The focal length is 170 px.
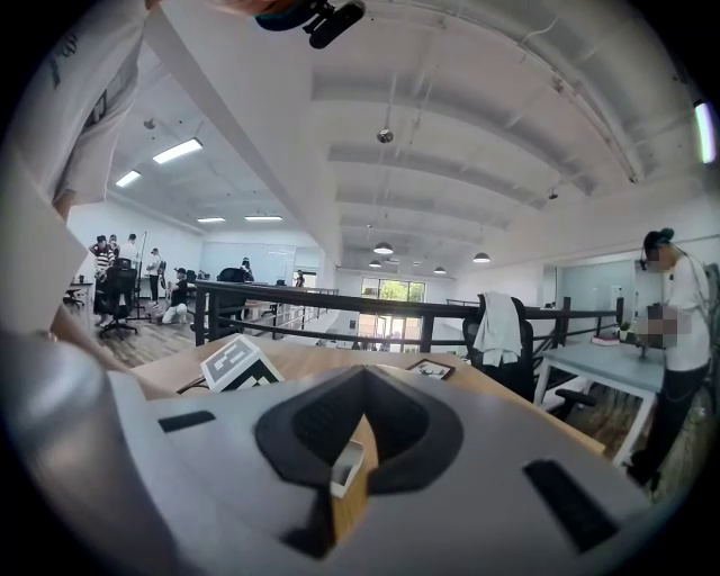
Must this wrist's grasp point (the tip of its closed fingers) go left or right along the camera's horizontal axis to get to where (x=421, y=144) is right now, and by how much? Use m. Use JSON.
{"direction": "right", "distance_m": 1.017}

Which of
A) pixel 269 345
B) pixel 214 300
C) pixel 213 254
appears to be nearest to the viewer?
pixel 269 345

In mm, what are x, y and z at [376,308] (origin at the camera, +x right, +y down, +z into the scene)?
(69, 140, 955)

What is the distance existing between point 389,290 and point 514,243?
4.442 meters

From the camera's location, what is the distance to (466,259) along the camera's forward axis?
5.927 meters

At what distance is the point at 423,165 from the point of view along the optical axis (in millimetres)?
2916

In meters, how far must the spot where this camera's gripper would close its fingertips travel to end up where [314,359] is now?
0.647

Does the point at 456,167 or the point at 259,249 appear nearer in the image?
the point at 456,167

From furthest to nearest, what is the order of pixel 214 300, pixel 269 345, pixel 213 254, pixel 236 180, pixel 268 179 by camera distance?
1. pixel 213 254
2. pixel 236 180
3. pixel 268 179
4. pixel 214 300
5. pixel 269 345

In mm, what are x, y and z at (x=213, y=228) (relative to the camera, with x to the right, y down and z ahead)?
(-5432, -1991, 4764)

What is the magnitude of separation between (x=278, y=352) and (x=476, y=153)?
12.944 ft

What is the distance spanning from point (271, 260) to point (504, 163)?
652.5 centimetres

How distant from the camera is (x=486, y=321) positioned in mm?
794

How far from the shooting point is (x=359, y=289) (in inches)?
250.82

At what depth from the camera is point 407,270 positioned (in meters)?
6.260

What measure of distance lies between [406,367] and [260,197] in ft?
18.639

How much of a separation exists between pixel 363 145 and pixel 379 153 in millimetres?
351

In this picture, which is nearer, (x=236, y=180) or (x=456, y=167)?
(x=456, y=167)

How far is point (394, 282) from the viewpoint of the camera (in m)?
6.264

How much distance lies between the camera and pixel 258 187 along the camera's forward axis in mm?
3850

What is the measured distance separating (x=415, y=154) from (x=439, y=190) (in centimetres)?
132.1

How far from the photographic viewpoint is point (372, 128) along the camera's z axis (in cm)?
220.2

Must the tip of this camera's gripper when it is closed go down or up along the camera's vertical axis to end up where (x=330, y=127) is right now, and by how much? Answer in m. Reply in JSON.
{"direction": "up", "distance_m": 2.671}

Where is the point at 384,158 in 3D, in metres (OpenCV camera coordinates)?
(0.394, -2.497, 2.899)

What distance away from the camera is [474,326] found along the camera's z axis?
0.832m

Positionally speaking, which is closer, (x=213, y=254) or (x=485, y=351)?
(x=485, y=351)

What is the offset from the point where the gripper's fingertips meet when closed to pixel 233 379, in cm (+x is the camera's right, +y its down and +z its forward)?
(-11.4, 3.5, 1.5)
